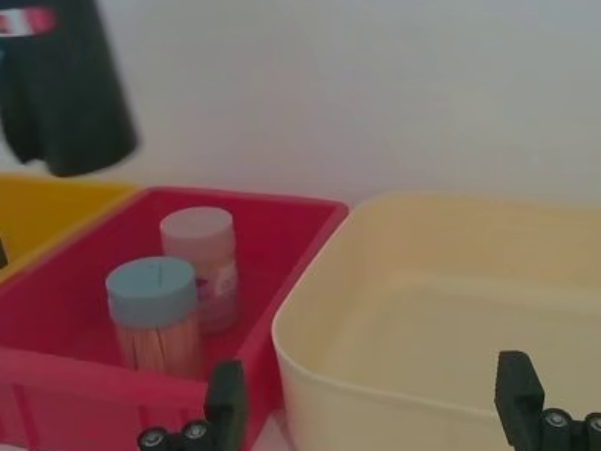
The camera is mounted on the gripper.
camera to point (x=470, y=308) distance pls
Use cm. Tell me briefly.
Maybe 43.6 cm.
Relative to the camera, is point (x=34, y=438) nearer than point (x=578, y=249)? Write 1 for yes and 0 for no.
1
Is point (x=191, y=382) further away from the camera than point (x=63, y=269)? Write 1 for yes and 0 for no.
0
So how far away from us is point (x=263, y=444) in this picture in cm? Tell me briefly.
Close to 33.0 cm.
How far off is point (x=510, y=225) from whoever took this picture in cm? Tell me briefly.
Somewhere near 44.6 cm.
